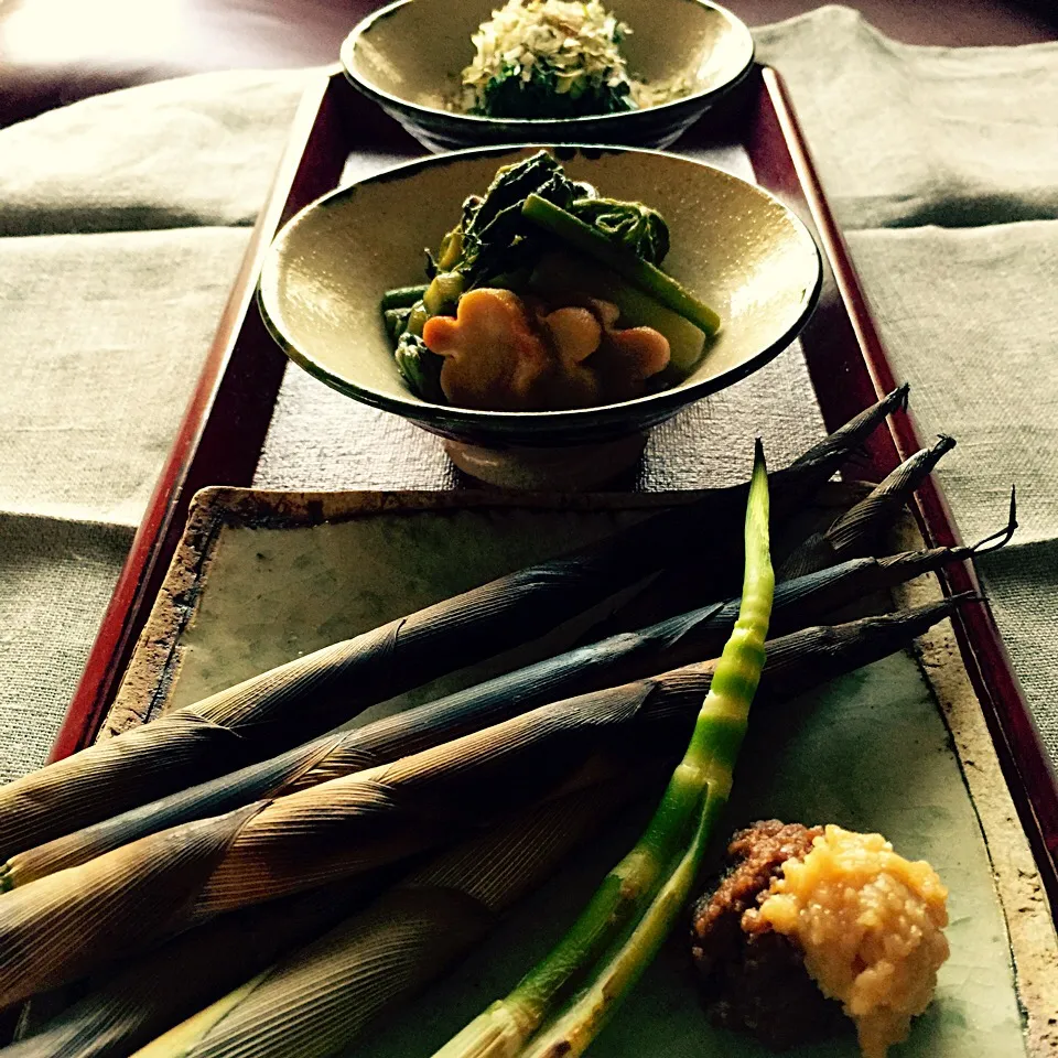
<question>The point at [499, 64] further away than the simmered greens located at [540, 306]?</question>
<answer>Yes</answer>
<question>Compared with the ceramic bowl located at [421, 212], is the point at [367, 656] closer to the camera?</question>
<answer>Yes</answer>
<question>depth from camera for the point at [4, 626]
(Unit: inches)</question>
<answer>14.3in</answer>
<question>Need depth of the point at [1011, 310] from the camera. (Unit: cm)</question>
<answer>46.2cm</answer>
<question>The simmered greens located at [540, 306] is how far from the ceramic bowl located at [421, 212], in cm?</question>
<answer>6.7cm</answer>
